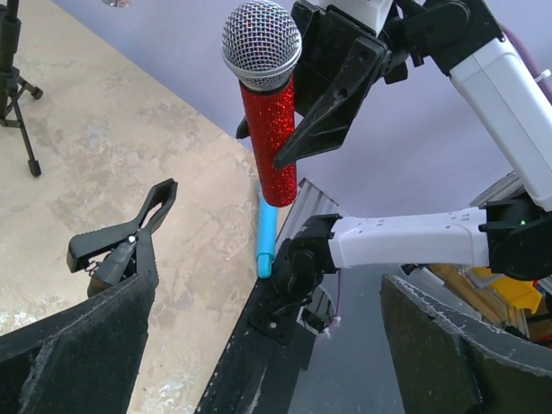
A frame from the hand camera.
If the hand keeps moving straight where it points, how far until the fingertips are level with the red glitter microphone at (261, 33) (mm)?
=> Around 163 millimeters to go.
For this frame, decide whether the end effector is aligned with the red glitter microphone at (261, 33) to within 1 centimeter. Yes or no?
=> no
